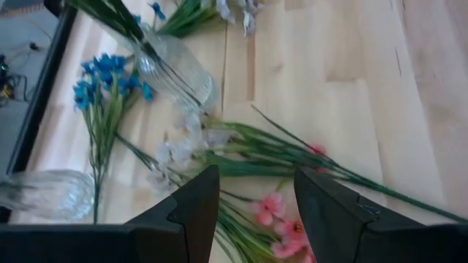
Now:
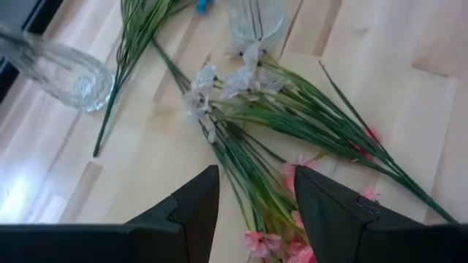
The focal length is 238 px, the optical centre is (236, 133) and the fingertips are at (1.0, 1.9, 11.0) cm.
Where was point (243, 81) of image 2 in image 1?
[187, 149]
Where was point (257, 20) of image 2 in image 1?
[192, 92]
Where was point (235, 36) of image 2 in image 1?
[180, 109]
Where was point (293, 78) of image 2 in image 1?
[235, 127]
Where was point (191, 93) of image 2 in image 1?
[153, 172]
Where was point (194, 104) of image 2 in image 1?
[158, 181]
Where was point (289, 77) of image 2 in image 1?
[231, 128]
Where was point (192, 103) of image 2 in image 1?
[156, 180]
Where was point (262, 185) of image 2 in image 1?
[237, 231]
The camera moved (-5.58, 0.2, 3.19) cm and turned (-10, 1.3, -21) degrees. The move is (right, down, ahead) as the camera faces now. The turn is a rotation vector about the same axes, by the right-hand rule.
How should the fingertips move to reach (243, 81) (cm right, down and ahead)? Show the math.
Same point in image 1: (187, 149)
Lens distortion: small
With the camera's turn undone = (187, 149) rotated by (10, -1.3, 21) degrees = (186, 88)
Shift in x = 186 - 243 = -57 px
Pixels from centre = 186 - 236 = -50 px
Depth = (focal length × move right - pixels from centre × move ahead) / shift = (238 × (-5.58) - (-50) × 3.19) / (-57) = (-1328.04 - (-159.5)) / (-57) = -1168.54 / (-57) = 20.5 cm
Right of the camera = (x - centre x) × depth / focal length = (243 - 236) × 20.5 / 238 = 0.6 cm
Down from the camera = (y - centre y) × depth / focal length = (81 - 133) × 20.5 / 238 = -4.5 cm
Offset = (right, down, depth) - fingertips = (0.6, -4.5, 20.5) - (1.0, 1.9, 11.0) = (-0.4, -6.4, 9.5) cm
Would closing now pinch that exact spot? no
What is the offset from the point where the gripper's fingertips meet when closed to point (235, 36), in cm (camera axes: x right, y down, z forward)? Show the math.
Same point in image 1: (180, 109)
Lens distortion: small
With the camera's turn undone = (180, 109) rotated by (10, -1.3, 21) degrees = (193, 46)
Shift in x = 193 - 235 = -42 px
Pixels from centre = 193 - 236 = -43 px
Depth = (focal length × move right - pixels from centre × move ahead) / shift = (238 × (-5.58) - (-43) × 3.19) / (-42) = (-1328.04 - (-137.17)) / (-42) = -1190.87 / (-42) = 28.4 cm
Right of the camera ≈ -0.1 cm
Down from the camera ≈ -11.7 cm
Offset = (right, down, depth) - fingertips = (-0.1, -11.7, 28.4) - (1.0, 1.9, 11.0) = (-1.1, -13.6, 17.4) cm
Would closing now pinch that exact spot? no
